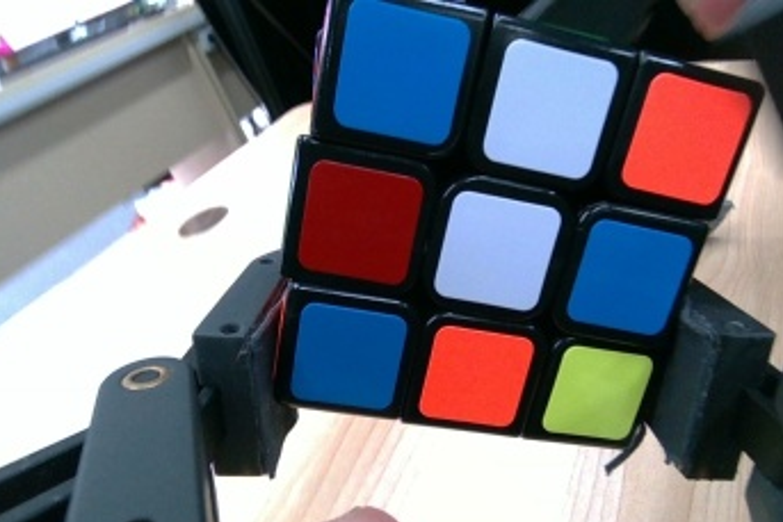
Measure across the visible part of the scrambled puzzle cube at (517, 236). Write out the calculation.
True span: about 6.1 cm
Edge pixels: (293, 185), (691, 276)
Span in pixels = sqrt((691 - 293)^2 + (276 - 185)^2) = 408 px
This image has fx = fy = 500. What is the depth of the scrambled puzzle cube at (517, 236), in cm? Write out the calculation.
Distance from the camera = focal length * true span / span in pixels = 500 * 6.1 / 408 = 7.5 cm
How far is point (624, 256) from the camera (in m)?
0.074
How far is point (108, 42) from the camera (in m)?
1.433
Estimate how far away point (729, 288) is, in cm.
22.2
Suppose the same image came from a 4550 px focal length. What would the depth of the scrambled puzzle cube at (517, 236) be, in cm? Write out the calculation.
Distance from the camera = focal length * true span / span in pixels = 4550 * 6.1 / 408 = 68.0 cm
